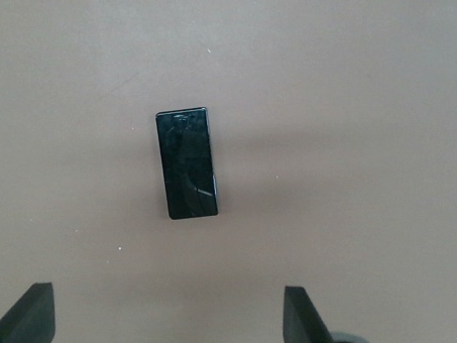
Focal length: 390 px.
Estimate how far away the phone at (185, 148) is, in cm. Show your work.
True size ≈ 15.5 cm
Opposite edges: (180, 110), (194, 216)
Size in pixels = √((194 − 180)² + (216 − 110)²) = 107 px
Depth = focal length × true size ÷ size in pixels = 390 × 15.5 ÷ 107 = 56.5 cm
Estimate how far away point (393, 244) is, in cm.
58.4
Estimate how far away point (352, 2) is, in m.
0.519
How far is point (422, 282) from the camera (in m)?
0.596
